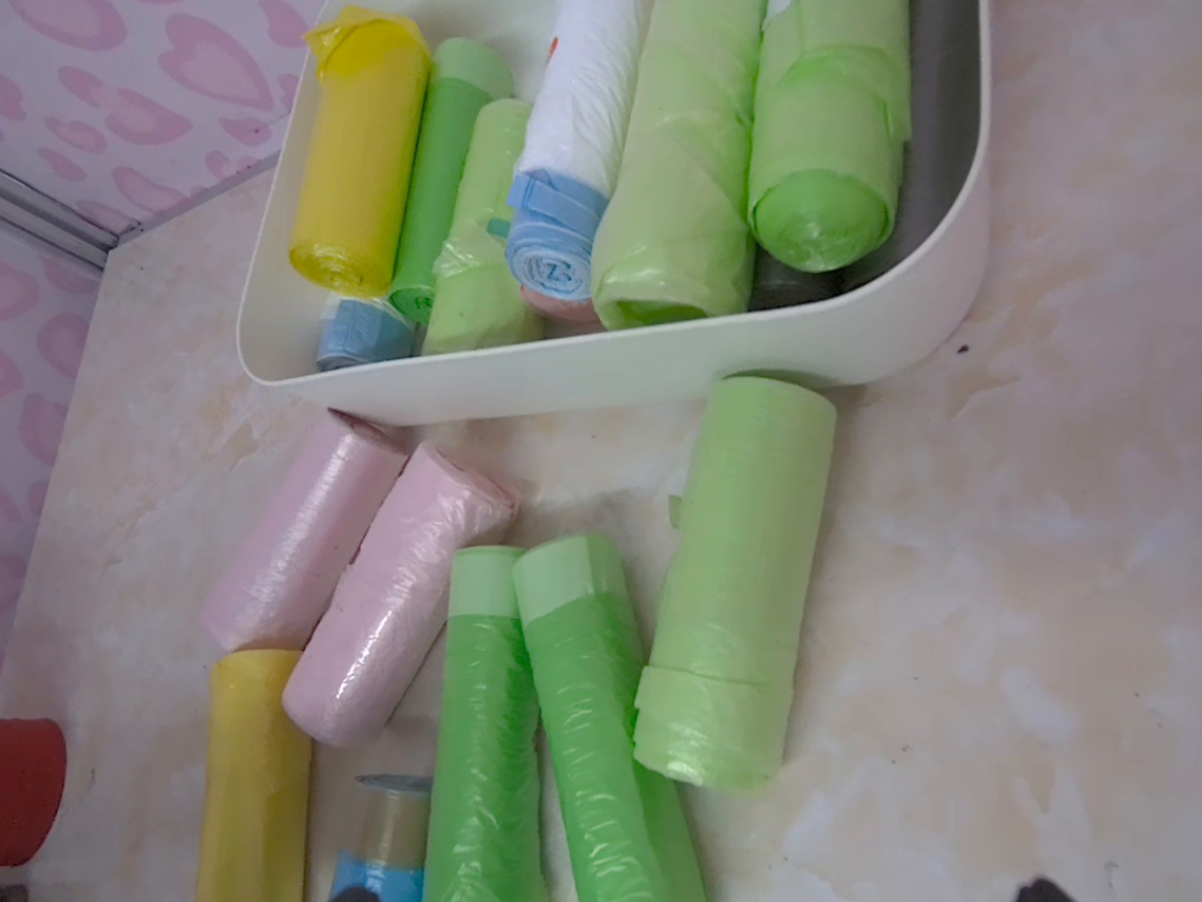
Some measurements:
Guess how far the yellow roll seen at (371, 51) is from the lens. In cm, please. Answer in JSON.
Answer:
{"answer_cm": 36.6}
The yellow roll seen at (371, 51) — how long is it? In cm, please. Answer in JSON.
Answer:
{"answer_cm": 13.3}
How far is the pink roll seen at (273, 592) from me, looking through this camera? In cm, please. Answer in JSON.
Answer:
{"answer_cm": 36.2}
